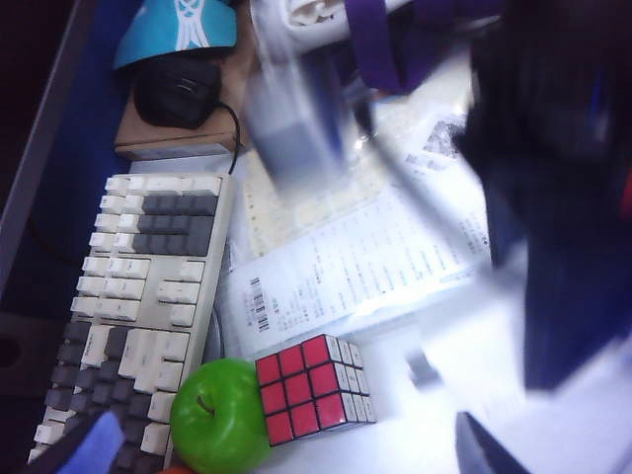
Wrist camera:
How far away from the viewer does the point at (x=182, y=453) sit (cm)? Digits only. 30.6
What is the depth value of the point at (x=110, y=392) (cm)? Digits only. 37.8
How far back from the lens is the point at (x=518, y=27) (cm)? Digits only. 13.0
